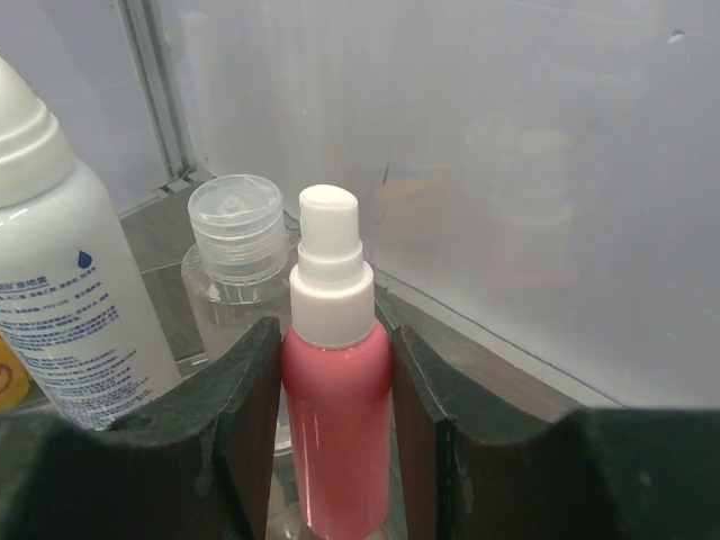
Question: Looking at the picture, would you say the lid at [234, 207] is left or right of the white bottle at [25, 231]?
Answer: right

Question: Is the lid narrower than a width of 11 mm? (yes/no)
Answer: no

